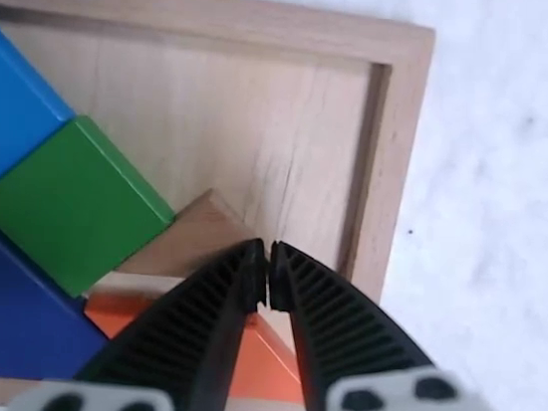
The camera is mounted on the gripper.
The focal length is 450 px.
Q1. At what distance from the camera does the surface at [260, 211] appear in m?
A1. around 0.125 meters

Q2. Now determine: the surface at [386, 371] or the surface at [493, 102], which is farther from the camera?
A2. the surface at [493, 102]

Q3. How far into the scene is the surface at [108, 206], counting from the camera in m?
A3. around 0.115 meters

